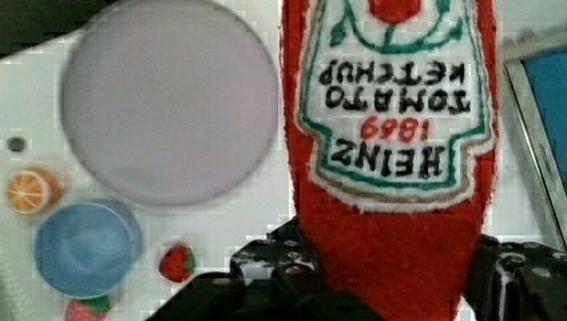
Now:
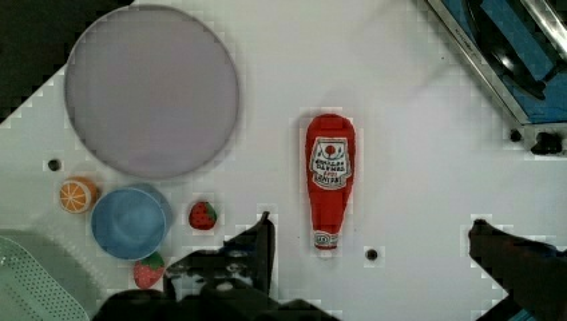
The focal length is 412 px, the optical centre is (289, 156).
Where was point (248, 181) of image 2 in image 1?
[204, 82]
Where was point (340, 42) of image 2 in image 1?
out of view
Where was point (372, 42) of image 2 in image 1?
out of view
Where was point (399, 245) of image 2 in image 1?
hidden
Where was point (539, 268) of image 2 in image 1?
on the gripper
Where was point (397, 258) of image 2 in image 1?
hidden
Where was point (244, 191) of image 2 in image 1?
[195, 93]
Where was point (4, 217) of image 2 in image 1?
out of view
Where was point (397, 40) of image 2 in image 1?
out of view
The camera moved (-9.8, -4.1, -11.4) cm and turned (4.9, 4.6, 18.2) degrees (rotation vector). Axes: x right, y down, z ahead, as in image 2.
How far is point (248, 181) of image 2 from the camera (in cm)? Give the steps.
In image 1: (204, 82)
Lens distortion: small
With the camera's turn undone = (204, 82) rotated by (-4.9, -4.6, -18.2) degrees = (157, 152)
Shift in x = 157 - 248 = -91 px
Pixels from centre = 157 - 289 = -132 px
Depth = (focal length * move right - pixels from centre * move ahead) / shift = (412 * (-9.8) - (-132) * (-11.4)) / (-91) = (-4037.6 - 1504.8) / (-91) = -5542.4 / (-91) = 60.9 cm
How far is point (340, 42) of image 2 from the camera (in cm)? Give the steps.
In image 1: out of view, so can't triangulate
Estimated depth: about 60.5 cm
